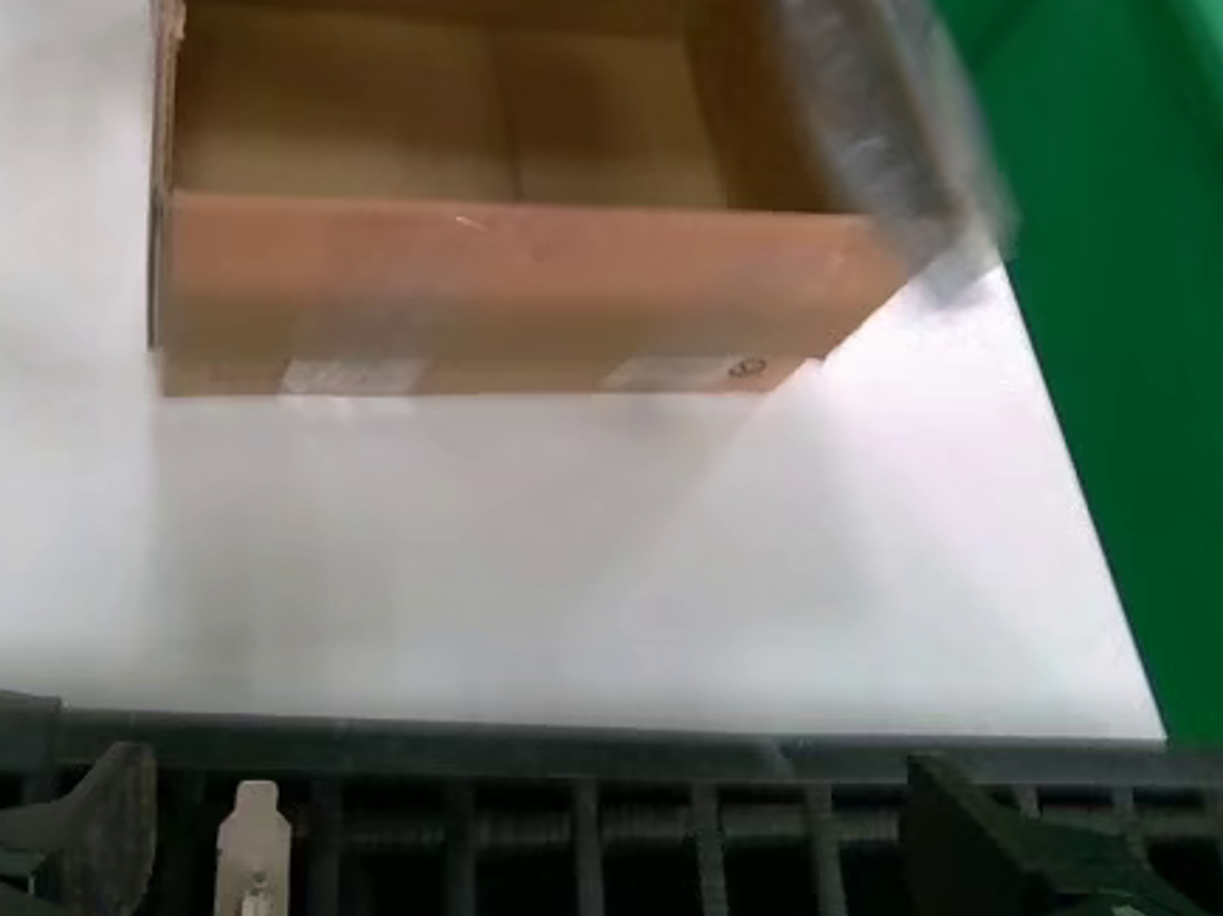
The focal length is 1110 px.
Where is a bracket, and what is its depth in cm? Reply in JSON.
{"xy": [255, 883], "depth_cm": 29.2}
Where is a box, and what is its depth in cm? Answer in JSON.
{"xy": [488, 294], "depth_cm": 42.9}
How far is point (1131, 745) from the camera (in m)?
0.365
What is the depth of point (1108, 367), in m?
0.921
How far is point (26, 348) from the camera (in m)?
0.484
